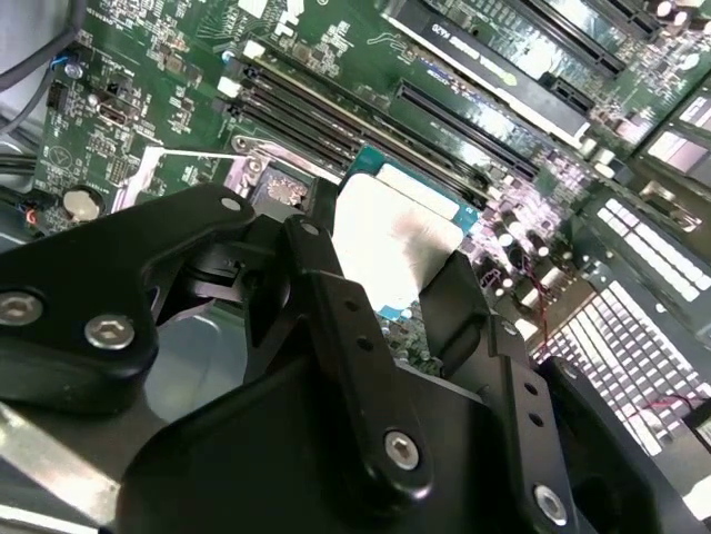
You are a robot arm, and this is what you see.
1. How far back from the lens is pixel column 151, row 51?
0.215m
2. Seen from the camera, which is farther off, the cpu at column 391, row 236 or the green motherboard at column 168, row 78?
the green motherboard
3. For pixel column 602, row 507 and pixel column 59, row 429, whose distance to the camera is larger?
pixel column 602, row 507
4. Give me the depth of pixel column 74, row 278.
0.066m
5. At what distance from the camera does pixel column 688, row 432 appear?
0.168m
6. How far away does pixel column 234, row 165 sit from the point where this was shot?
0.232m
